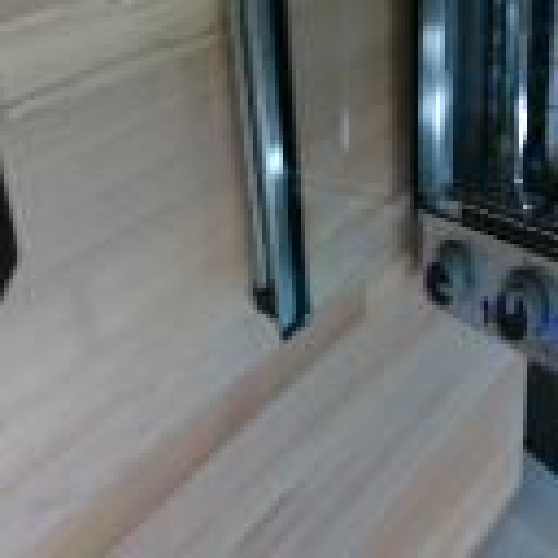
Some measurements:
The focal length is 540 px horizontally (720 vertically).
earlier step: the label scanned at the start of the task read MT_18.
### Depth check: is the spot at (294, 372) in front of the spot at (215, 58) from the camera's point of view? Answer in JSON.
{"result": false}

### Give me the direct distance from the point at (507, 98) to the spot at (215, 58). (in cm) Answer in JSON.
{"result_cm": 28.8}

### Measure how far the spot at (98, 185) and the knobs at (451, 276) are from each other. (in cm) Answer in JSON.
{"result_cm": 29.3}

### Depth reading at the spot at (329, 93) in cm? Answer in JSON.
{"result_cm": 42.2}

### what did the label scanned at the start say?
the label said MT_18.

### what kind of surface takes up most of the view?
it's a light wooden surface with visible grain.

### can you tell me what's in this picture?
a blurry, tilted view of pale wood with what looks like a toaster oven on the right, with two round knobs on its front and a metal-edged glass panel beside it.

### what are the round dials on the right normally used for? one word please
adjusting

